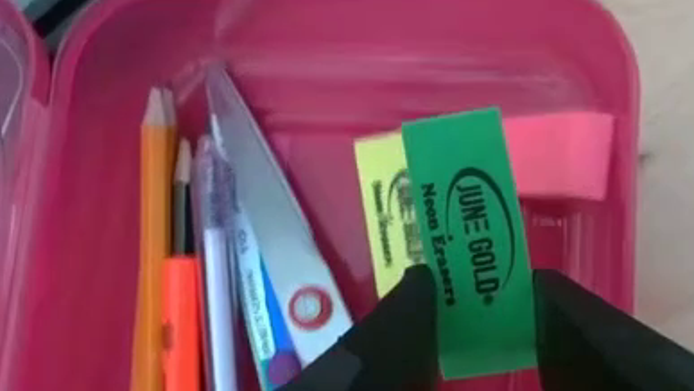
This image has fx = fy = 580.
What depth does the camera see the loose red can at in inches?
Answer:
The camera can't see the loose red can from here.
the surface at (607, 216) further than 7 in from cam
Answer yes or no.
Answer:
no
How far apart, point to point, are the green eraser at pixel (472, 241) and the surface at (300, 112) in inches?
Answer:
I'd say 3.4 in.
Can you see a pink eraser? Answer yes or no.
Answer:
yes
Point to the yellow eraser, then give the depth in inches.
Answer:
(382, 212), 6.2 in
